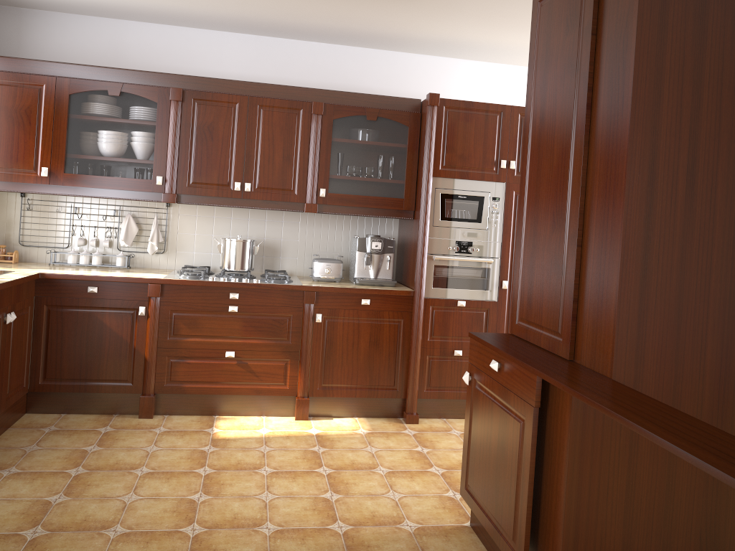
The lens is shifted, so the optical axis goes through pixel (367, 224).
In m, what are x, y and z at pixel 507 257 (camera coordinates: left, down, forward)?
(-0.90, 0.21, 4.07)

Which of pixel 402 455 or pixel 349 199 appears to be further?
pixel 349 199

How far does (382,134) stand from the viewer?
404 cm

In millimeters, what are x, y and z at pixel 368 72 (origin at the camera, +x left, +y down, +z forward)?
(-8, -1074, 4482)

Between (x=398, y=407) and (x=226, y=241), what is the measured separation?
1501 mm

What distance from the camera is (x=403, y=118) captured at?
13.3 feet

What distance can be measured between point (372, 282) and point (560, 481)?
2232 mm

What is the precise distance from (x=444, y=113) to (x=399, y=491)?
7.34 feet

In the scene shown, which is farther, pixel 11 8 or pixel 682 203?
pixel 11 8

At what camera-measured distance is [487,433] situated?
2348mm

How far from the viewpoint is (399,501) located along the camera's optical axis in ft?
9.18

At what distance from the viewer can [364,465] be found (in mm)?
3181

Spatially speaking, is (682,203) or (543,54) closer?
(682,203)

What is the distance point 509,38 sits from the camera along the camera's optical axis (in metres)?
4.03

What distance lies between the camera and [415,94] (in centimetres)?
454

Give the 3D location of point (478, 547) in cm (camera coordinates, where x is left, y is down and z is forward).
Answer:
(-43, 124, 244)

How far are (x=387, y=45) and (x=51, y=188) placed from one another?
2.34m

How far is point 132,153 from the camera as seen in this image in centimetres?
378

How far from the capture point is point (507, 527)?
213cm

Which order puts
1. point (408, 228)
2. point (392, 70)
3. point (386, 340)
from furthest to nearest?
1. point (392, 70)
2. point (408, 228)
3. point (386, 340)

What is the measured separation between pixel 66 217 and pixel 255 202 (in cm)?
130

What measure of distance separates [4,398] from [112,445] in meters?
0.60

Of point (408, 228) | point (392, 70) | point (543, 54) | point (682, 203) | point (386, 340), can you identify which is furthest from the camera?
point (392, 70)
